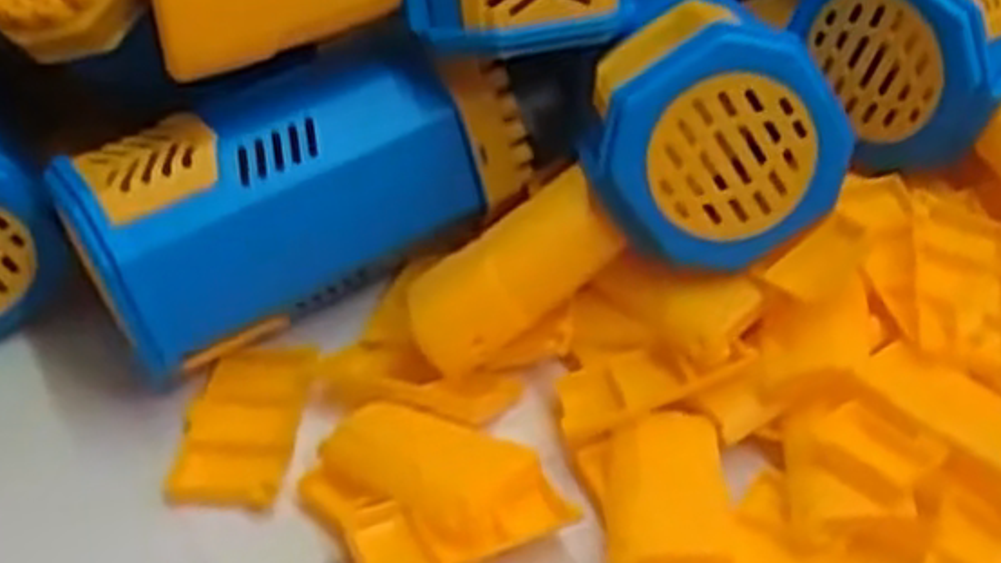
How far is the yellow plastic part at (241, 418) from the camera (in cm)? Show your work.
Edge pixels: (269, 345), (220, 507)
Real span ≈ 5.6 cm
Apparent span = √((269 - 220)² + (507 - 345)²) = 169 px
Focal length ≈ 1220 px
Distance from the camera = focal length · real span / apparent span = 1220 · 5.6 / 169 = 40.4 cm
